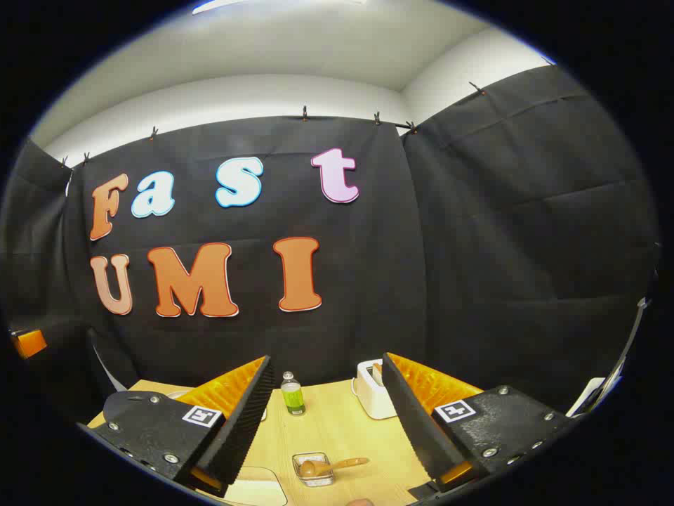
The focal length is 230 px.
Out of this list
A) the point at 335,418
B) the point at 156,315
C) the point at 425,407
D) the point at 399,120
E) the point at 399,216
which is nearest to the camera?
the point at 425,407

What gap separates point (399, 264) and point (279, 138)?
2.755 feet

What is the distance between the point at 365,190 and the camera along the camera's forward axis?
978mm

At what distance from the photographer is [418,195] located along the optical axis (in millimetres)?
1055

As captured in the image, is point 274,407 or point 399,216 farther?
point 399,216

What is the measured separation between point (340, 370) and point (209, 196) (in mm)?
1008

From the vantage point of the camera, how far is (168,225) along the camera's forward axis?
0.72 meters

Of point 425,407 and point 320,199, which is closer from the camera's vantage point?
point 425,407

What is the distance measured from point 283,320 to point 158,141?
113.9 cm

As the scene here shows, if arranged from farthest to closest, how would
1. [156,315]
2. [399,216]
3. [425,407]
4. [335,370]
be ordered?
[399,216]
[335,370]
[156,315]
[425,407]

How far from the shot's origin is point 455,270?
33.91 inches

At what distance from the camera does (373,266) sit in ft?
3.10

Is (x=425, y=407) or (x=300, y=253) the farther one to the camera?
(x=300, y=253)

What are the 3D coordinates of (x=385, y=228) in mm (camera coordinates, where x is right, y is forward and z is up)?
(215, 973, 121)

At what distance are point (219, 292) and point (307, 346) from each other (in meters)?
0.43

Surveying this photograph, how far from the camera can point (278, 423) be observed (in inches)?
19.74

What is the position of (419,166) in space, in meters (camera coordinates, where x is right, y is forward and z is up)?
(0.433, 1.040, 0.504)

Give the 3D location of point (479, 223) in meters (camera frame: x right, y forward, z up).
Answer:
(0.564, 0.754, 0.132)

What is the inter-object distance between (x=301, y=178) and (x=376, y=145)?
46.0 cm

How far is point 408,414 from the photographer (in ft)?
0.26

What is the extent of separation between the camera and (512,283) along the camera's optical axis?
0.61 meters

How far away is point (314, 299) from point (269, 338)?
256mm

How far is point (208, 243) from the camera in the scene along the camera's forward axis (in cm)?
76.3
